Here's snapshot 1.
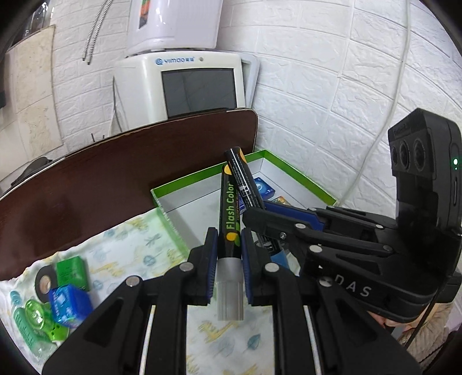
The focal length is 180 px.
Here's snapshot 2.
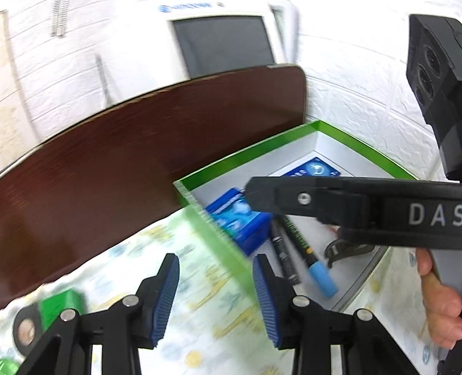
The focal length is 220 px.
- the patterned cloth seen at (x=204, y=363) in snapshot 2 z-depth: 15 cm.
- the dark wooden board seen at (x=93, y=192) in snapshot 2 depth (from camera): 19 cm.
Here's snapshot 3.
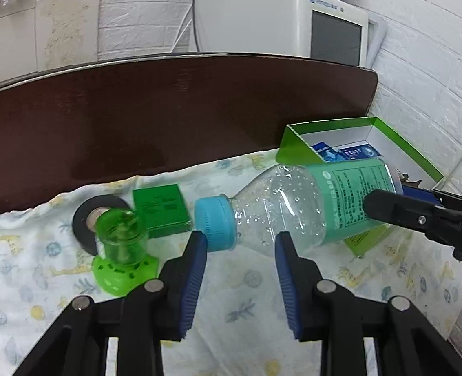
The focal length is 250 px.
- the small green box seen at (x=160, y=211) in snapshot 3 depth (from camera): 27 cm.
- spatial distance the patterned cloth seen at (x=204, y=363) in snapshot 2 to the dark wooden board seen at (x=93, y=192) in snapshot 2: 20 cm.
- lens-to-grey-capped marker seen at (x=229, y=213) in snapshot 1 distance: 13 cm.
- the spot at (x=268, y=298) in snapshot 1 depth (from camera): 6 cm.
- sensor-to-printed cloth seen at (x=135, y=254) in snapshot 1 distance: 24 cm.
